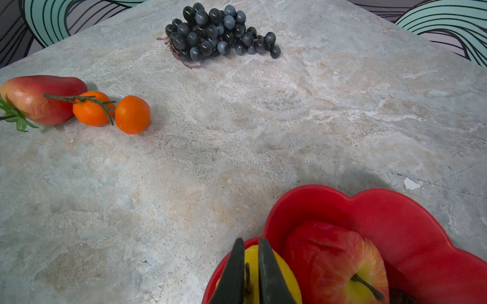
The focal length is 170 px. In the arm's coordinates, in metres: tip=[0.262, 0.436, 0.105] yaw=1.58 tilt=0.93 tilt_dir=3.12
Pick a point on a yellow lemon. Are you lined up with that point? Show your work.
Yellow lemon: pixel (291, 278)
Spot straight below the gripper: (245, 244)
Offset right in the image: about 0.025 m
Offset up in the image: about -0.015 m
Image right, in the arm's axes = (cos(yaw), sin(yaw)) = (cos(1.58), sin(1.58)) = (-0.009, 1.000)
Image up, in the arm's axes = (-sin(yaw), cos(yaw)) = (-1.000, -0.009)
Move = offset right * image right + offset up * image up = 0.025 * (-0.009, 1.000) + (-0.015) * (-1.000, -0.009) = (0.015, 0.025) m
Goal = tip + move = (0.262, 0.436) + (0.015, 0.025) = (0.277, 0.461) m
Distance to move = sqrt(0.015^2 + 0.025^2) = 0.029 m
Lined up (within 0.02 m)? 0.029 >= 0.02, so no
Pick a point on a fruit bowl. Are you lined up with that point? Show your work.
Fruit bowl: pixel (395, 210)
Spot straight below the gripper: (245, 244)
Offset right in the image: about 0.139 m
Offset up in the image: about 0.026 m
Image right, in the arm's axes = (cos(yaw), sin(yaw)) = (cos(1.58), sin(1.58)) = (-0.009, 1.000)
Image up, in the arm's axes = (-sin(yaw), cos(yaw)) = (-1.000, -0.009)
Move = offset right * image right + offset up * image up = 0.139 * (-0.009, 1.000) + 0.026 * (-1.000, -0.009) = (-0.027, 0.139) m
Goal = tip + move = (0.262, 0.436) + (-0.027, 0.139) = (0.235, 0.575) m
Distance to move = sqrt((-0.027)^2 + 0.139^2) = 0.142 m
Lined up (within 0.02 m)? 0.142 >= 0.02, so no
